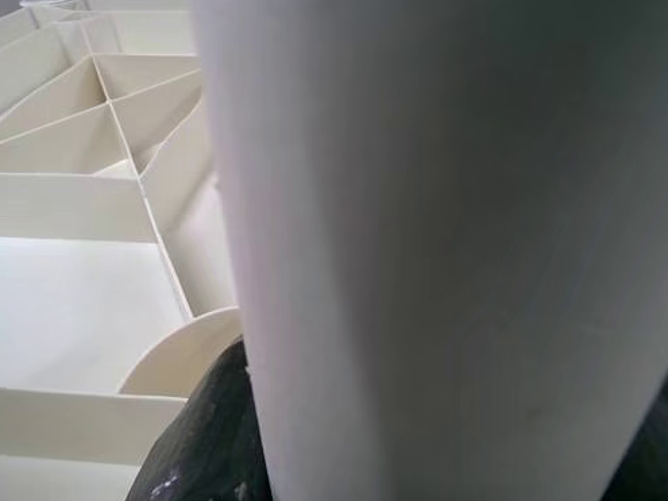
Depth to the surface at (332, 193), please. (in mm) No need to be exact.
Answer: Roughly 47 millimeters.
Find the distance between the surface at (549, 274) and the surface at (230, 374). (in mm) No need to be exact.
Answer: Roughly 41 millimeters.
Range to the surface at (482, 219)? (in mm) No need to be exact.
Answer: Roughly 44 millimeters.
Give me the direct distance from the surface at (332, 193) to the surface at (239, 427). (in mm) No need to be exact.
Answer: Roughly 30 millimeters.
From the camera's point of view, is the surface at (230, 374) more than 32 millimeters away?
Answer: Yes.
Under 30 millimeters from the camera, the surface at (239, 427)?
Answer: No.
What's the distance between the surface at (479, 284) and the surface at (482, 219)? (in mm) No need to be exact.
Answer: Roughly 6 millimeters.
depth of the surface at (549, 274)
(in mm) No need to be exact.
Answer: Roughly 46 millimeters.
